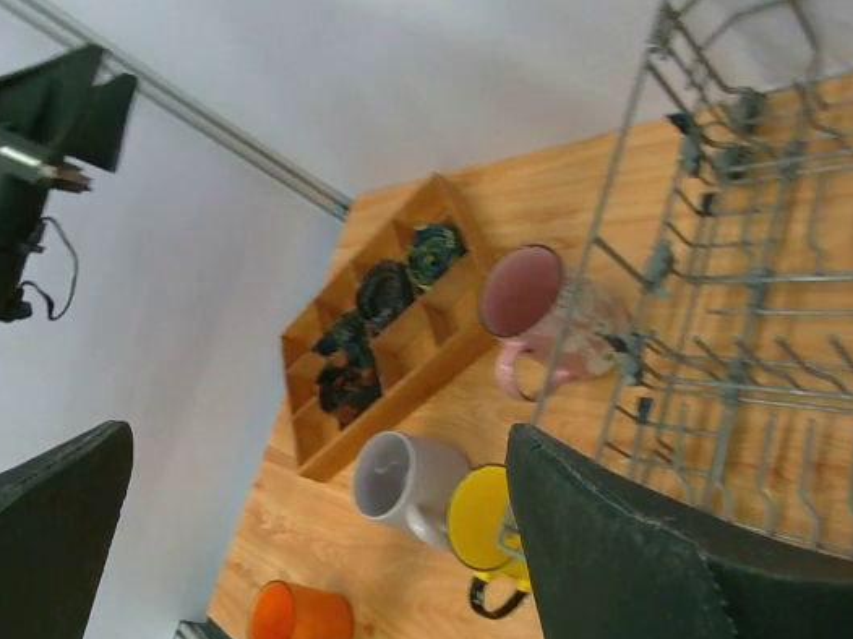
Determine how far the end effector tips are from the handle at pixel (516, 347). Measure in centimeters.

41 centimeters

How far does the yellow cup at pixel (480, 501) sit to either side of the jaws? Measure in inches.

right: 5 inches

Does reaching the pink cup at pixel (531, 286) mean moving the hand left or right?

right

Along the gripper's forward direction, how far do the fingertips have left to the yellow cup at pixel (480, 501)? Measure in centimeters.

17 centimeters

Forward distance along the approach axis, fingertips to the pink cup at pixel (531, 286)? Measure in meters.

0.32 meters

